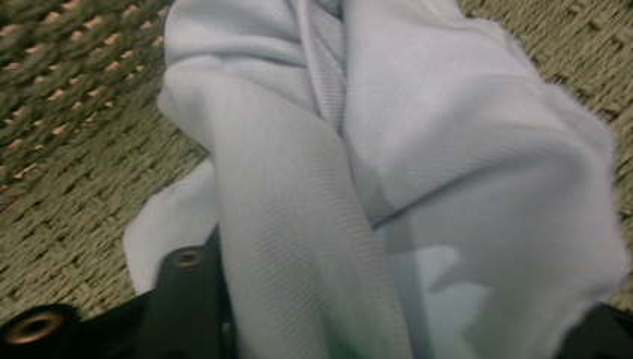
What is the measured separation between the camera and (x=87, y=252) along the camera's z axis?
0.442 ft

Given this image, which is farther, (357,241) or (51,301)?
(51,301)

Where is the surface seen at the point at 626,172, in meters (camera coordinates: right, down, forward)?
(0.113, -0.003, 0.117)

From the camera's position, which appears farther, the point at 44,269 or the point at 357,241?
the point at 44,269

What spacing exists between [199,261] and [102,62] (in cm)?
10.2

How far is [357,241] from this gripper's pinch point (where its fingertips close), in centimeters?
5.3

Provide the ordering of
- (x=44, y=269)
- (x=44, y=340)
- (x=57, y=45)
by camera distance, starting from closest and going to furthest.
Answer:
(x=44, y=340) < (x=57, y=45) < (x=44, y=269)

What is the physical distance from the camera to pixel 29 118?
126 mm

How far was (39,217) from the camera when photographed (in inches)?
5.50

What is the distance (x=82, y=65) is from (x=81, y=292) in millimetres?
91

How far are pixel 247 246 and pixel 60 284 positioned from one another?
120 mm

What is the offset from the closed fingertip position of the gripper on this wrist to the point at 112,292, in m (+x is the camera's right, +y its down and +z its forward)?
(-0.090, 0.037, 0.017)

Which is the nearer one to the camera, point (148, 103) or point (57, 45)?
point (57, 45)

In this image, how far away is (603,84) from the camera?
0.125m

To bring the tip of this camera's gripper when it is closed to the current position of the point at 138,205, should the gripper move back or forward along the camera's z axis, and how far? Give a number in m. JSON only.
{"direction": "forward", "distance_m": 0.024}

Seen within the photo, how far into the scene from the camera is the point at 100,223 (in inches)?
5.40

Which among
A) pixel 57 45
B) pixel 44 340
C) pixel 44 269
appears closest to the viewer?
pixel 44 340

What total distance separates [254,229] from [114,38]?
0.114 meters

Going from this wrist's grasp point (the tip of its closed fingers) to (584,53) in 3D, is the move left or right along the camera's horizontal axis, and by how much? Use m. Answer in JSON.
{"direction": "right", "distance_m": 0.099}

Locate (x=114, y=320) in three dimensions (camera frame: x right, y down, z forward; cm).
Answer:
(-3.8, 2.7, 6.1)

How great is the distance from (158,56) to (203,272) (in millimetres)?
117

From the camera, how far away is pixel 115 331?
0.200ft

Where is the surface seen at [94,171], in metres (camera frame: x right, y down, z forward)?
(-0.098, -0.004, 0.143)

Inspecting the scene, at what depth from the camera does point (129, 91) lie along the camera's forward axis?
5.90 inches

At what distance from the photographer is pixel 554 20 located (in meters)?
0.134

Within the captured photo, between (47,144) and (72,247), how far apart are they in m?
0.047

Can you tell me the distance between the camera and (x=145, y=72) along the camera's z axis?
5.75 inches
